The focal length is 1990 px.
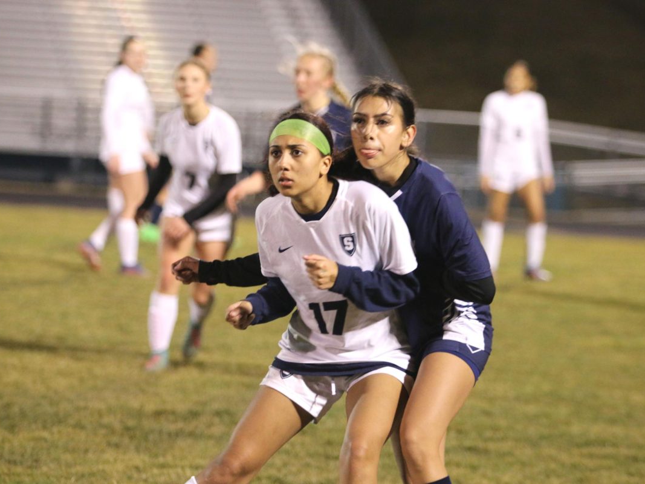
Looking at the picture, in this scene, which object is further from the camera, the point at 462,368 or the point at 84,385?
the point at 84,385

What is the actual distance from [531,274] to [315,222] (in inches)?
673

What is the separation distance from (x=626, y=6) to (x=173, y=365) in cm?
5783

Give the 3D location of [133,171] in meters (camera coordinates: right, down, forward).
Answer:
(-1.99, -0.74, 21.01)

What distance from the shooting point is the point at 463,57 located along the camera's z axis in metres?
65.0

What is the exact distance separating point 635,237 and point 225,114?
80.4 feet

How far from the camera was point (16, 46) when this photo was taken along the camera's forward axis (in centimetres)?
4978

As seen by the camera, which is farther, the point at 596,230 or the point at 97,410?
the point at 596,230

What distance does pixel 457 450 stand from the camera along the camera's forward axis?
32.8 feet

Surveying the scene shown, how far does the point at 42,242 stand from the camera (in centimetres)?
2591

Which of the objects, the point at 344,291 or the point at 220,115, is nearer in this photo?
the point at 344,291

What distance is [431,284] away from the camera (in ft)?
23.1

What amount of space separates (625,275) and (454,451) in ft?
51.4

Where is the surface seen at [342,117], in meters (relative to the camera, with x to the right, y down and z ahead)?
(0.10, -0.62, 9.83)

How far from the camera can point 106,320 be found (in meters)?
16.2

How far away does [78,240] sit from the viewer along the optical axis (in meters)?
26.9

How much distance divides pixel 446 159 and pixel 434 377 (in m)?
36.3

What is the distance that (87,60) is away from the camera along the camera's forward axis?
5004 cm

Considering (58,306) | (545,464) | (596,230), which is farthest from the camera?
(596,230)

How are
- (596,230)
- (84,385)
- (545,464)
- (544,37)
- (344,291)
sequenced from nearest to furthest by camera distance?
(344,291), (545,464), (84,385), (596,230), (544,37)

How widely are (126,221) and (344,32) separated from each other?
35.1 m

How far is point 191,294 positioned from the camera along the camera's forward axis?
45.9ft

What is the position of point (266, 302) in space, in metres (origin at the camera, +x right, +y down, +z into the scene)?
(-0.19, 0.21, 6.93)
